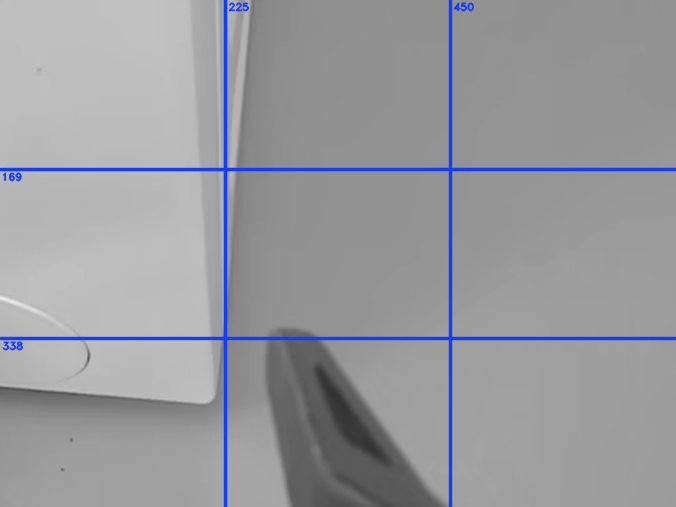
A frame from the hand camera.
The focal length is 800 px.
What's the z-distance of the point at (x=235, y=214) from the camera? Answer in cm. About 50.9 cm from the camera.
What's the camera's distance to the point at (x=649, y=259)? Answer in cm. 51.7 cm or so.
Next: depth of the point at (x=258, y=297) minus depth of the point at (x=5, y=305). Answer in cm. It's 16.5 cm deeper.
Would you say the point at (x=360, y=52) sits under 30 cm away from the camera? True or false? False.
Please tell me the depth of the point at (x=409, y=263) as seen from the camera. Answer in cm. It's roughly 50.1 cm from the lens.
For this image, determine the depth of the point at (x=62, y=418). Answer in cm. 41.8 cm or so.
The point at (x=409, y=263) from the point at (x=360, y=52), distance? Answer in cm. I'd say 17.9 cm.
